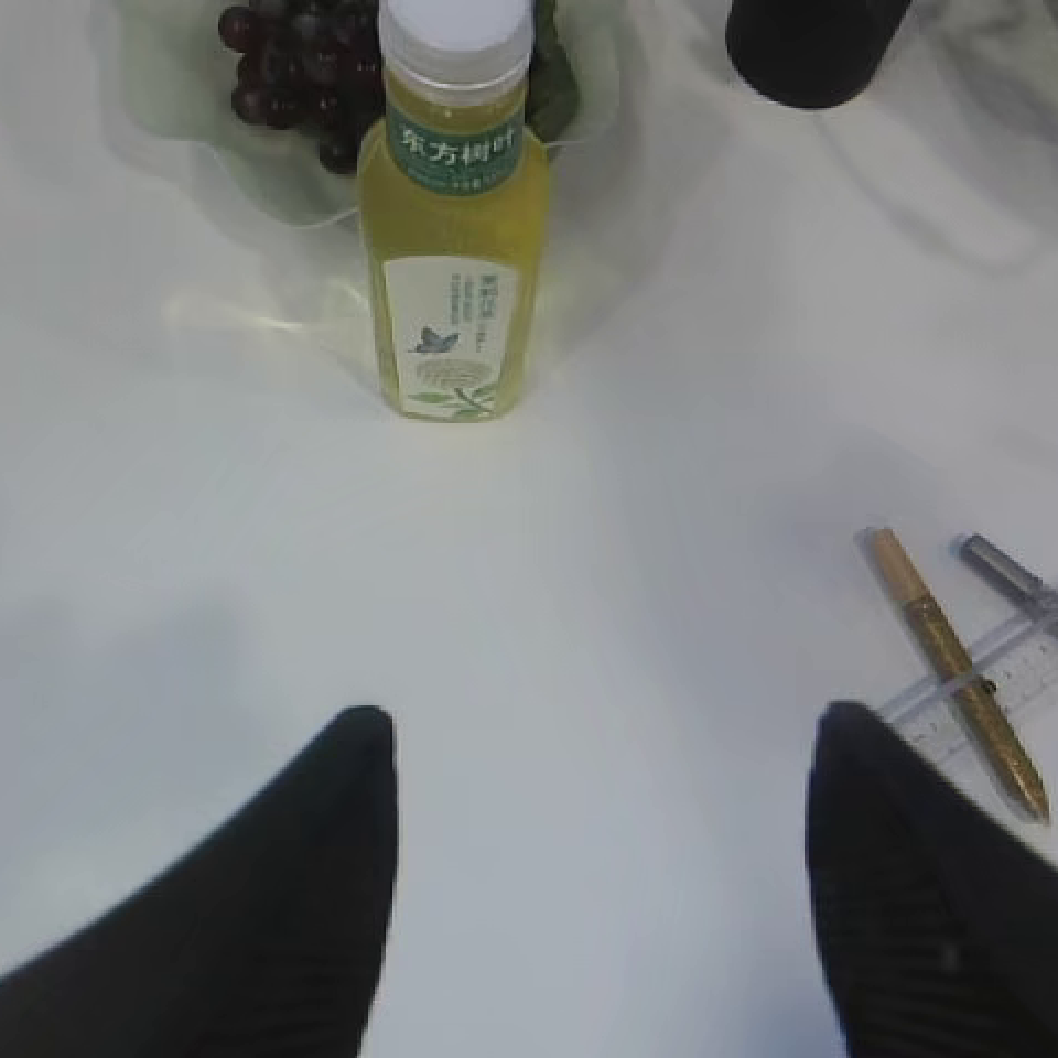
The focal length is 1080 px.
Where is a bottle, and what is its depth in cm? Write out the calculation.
Position in the image: (455, 170)
Edge pixels: (362, 210), (547, 210)
Apparent size = 547 − 362 = 185 px
Real size ≈ 5.8 cm
Depth = focal length × real size ÷ apparent size = 1080 × 5.8 ÷ 185 = 33.9 cm
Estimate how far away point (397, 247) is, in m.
0.340
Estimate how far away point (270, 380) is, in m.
0.455
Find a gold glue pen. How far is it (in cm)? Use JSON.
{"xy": [984, 717], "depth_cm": 43.2}
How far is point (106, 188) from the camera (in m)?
0.479
